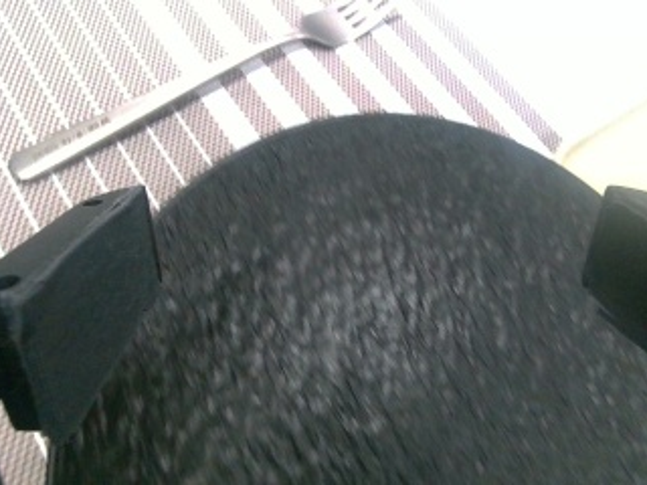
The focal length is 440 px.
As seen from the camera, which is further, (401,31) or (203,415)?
(401,31)

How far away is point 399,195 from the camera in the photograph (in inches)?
6.27

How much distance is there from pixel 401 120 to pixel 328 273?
0.062 meters

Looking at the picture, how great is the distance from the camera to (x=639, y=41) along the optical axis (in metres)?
0.239

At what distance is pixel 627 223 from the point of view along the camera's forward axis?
3.02 inches

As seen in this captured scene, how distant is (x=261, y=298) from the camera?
0.142 m

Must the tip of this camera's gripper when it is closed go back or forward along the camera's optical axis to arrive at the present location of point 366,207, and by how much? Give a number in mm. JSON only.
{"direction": "forward", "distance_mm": 49}

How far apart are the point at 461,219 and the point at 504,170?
1.02 inches

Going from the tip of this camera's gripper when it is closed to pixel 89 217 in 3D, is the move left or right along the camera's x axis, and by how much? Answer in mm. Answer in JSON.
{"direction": "left", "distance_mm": 48}

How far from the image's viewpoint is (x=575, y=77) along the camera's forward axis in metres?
0.218

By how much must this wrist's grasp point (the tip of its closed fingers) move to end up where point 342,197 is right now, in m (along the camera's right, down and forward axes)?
(-0.003, -0.011, 0.047)

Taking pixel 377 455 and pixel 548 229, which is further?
pixel 548 229

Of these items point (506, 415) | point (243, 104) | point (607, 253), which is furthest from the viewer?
point (243, 104)

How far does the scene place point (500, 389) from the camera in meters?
0.147

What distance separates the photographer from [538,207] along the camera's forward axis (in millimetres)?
166

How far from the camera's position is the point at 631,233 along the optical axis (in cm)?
7.6

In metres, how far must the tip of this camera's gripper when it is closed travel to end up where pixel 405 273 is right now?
0.055

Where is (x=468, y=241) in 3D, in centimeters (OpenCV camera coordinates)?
(5.4, 0.0, 16.2)

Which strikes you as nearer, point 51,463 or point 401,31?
point 51,463

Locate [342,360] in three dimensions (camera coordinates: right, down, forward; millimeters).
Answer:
(7, 39, 145)

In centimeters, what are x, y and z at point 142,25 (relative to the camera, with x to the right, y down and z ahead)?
(-7.7, -9.3, 19.1)

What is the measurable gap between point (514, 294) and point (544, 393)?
0.035 meters

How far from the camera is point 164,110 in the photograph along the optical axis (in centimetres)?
17.5

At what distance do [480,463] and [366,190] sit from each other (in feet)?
0.320

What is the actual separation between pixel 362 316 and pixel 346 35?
0.134 m

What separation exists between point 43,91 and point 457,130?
6.21 inches

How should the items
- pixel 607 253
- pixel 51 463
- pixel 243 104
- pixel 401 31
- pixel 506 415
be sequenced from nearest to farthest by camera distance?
pixel 607 253 → pixel 51 463 → pixel 506 415 → pixel 243 104 → pixel 401 31
